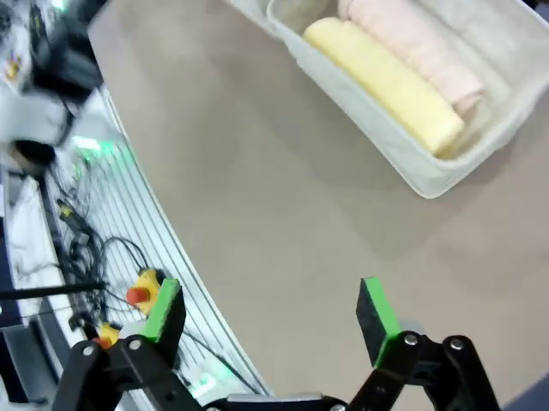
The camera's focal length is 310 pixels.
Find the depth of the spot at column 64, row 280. About 811 mm
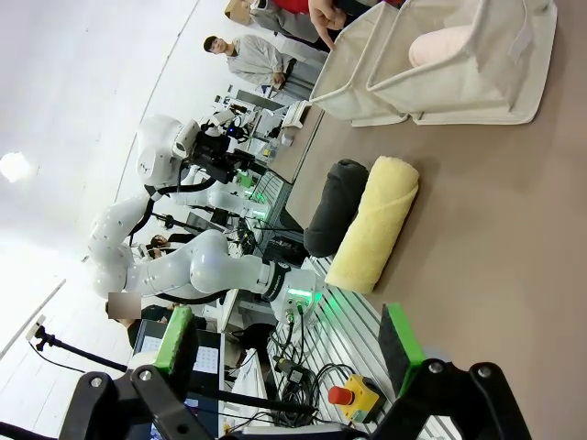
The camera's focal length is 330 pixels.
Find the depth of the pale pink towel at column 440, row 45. About 418 mm
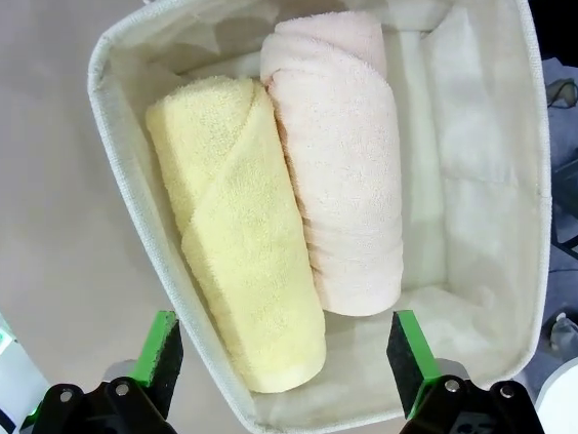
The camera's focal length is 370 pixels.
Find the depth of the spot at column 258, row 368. About 239 mm
